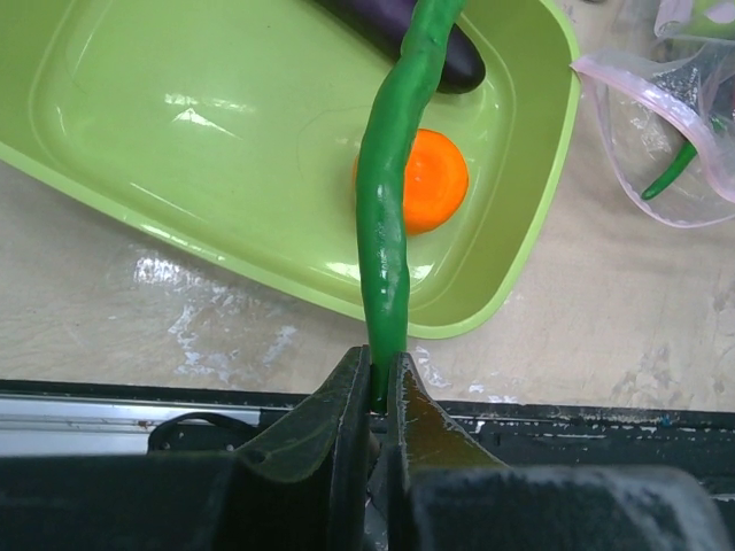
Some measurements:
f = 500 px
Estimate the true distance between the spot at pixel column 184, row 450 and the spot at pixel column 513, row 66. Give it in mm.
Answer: 385 millimeters.
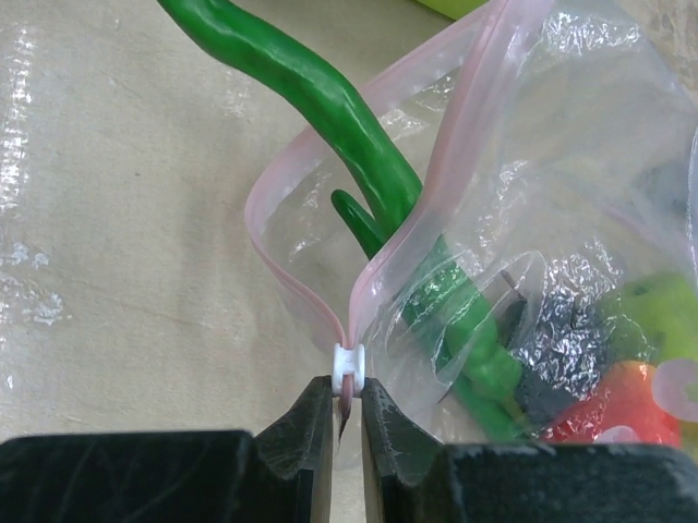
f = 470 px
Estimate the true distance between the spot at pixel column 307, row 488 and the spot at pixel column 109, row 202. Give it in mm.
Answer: 182 millimeters.
